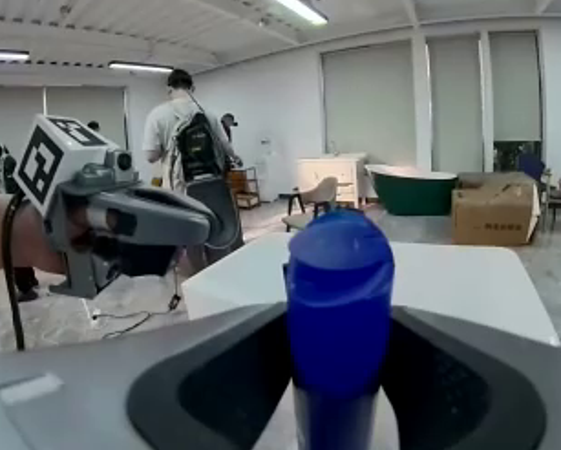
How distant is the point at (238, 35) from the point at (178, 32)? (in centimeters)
102.5
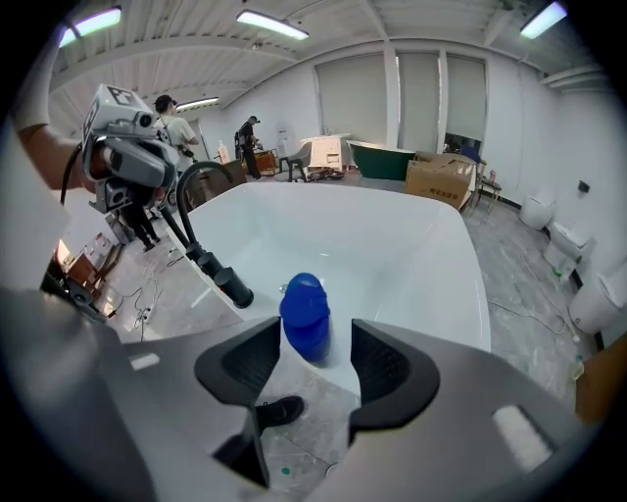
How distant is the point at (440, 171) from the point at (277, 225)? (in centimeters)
189.9
